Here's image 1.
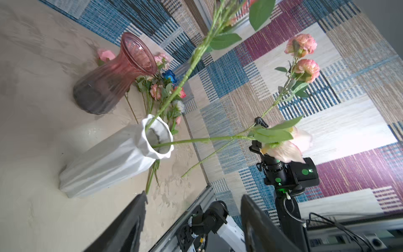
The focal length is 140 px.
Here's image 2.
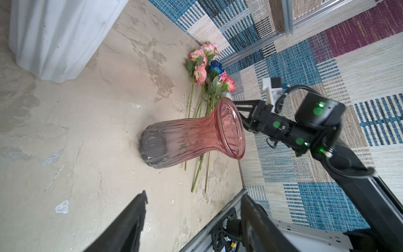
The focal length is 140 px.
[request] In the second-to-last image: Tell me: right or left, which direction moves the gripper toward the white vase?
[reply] Left
